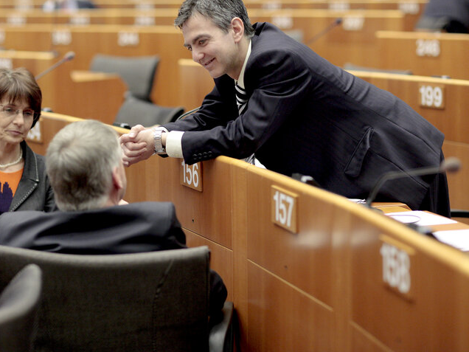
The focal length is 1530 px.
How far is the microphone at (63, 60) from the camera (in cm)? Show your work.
Edge pixels: (36, 80), (74, 52)
Physical size parallel to the image plane ~ 16.6 cm
Size in the image = sqrt((74 - 36)**2 + (80 - 52)**2) = 47 px
Depth = focal length * physical size / size in the image = 1530 * 16.6 / 47 = 540.4 cm
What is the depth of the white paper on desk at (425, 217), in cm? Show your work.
Edge pixels: (385, 214), (456, 223)
Physical size parallel to the image plane ~ 18.4 cm
Size in the image = sqrt((456 - 385)**2 + (223 - 214)**2) = 72 px
Depth = focal length * physical size / size in the image = 1530 * 18.4 / 72 = 391.0 cm
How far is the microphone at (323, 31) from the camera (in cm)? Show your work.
Edge pixels: (304, 43), (342, 19)
Physical size parallel to the image plane ~ 22.0 cm
Size in the image = sqrt((342 - 304)**2 + (43 - 19)**2) = 45 px
Depth = focal length * physical size / size in the image = 1530 * 22.0 / 45 = 748.0 cm
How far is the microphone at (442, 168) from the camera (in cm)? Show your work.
Edge pixels: (366, 199), (460, 160)
Physical size parallel to the image plane ~ 22.9 cm
Size in the image = sqrt((460 - 366)**2 + (199 - 160)**2) = 102 px
Depth = focal length * physical size / size in the image = 1530 * 22.9 / 102 = 343.5 cm
